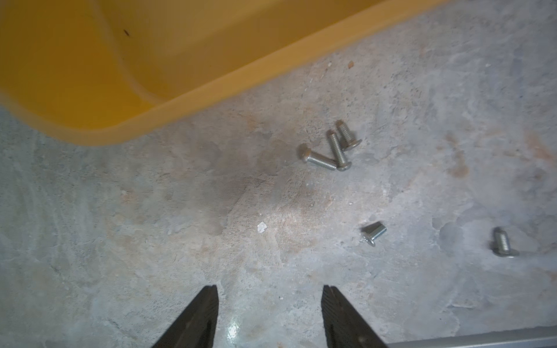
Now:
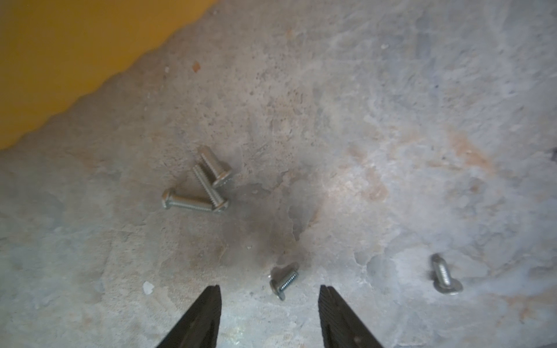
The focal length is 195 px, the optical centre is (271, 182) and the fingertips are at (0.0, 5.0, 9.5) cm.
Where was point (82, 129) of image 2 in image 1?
[255, 98]
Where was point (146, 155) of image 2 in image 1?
[295, 122]
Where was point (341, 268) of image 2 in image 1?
[419, 230]
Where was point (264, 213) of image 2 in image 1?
[370, 177]
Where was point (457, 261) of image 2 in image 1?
[514, 236]
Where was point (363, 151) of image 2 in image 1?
[456, 138]
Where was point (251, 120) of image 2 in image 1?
[379, 106]
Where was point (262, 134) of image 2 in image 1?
[384, 117]
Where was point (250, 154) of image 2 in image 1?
[371, 130]
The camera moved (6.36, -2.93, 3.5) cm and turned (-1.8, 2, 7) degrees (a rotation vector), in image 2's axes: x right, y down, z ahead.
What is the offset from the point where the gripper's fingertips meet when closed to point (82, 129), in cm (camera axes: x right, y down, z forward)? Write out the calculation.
In image 1: (255, 98)
Lens distortion: small
With the camera's turn undone = (255, 98) rotated by (1.8, -2, -7) degrees = (237, 93)
Parallax in x = 237 - 82 = 155 px
Pixels from centre = 237 - 271 = -34 px
Depth = (focal length * move right - pixels from centre * move ahead) / parallax = (195 * 6.36 - (-34) * 3.5) / 155 = (1240.2 - (-119)) / 155 = 1359.2 / 155 = 8.8 cm
Right of the camera = (x - centre x) * depth / focal length = (82 - 271) * 8.8 / 195 = -8.5 cm
Down from the camera = (y - centre y) * depth / focal length = (129 - 182) * 8.8 / 195 = -2.4 cm
From the fingertips = (right, down, depth) - fingertips = (-8.5, -2.4, 8.8) - (0.0, 5.0, 9.5) = (-8.5, -7.4, -0.7) cm
Between the fingers? no
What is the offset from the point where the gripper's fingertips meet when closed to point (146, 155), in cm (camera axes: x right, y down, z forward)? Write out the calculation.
In image 1: (295, 122)
Lens distortion: small
With the camera's turn undone = (295, 122) rotated by (1.8, -2, -7) degrees = (280, 113)
Parallax in x = 280 - 146 = 134 px
Pixels from centre = 280 - 271 = 9 px
Depth = (focal length * move right - pixels from centre * move ahead) / parallax = (195 * 6.36 - 9 * 3.5) / 134 = (1240.2 - 31.5) / 134 = 1208.7 / 134 = 9.0 cm
Right of the camera = (x - centre x) * depth / focal length = (146 - 271) * 9.0 / 195 = -5.8 cm
Down from the camera = (y - centre y) * depth / focal length = (155 - 182) * 9.0 / 195 = -1.2 cm
From the fingertips = (right, down, depth) - fingertips = (-5.8, -1.2, 9.0) - (0.0, 5.0, 9.5) = (-5.8, -6.2, -0.5) cm
Between the fingers? no
